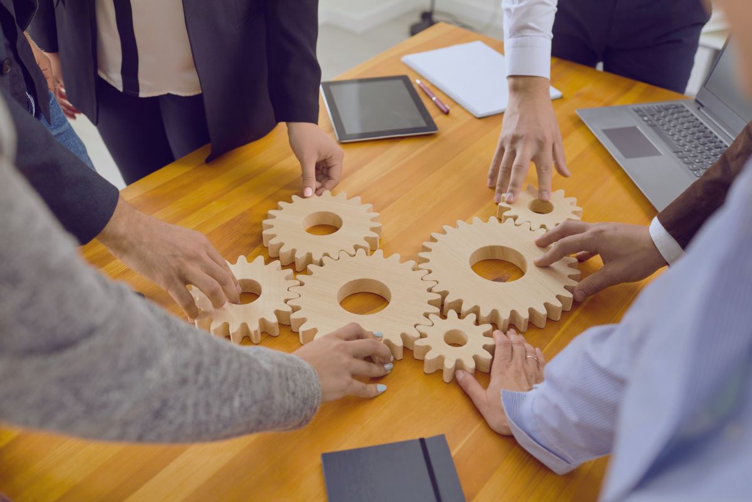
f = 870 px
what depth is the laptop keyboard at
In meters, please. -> 1.37 m
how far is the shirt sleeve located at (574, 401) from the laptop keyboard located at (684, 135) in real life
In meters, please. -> 0.63 m
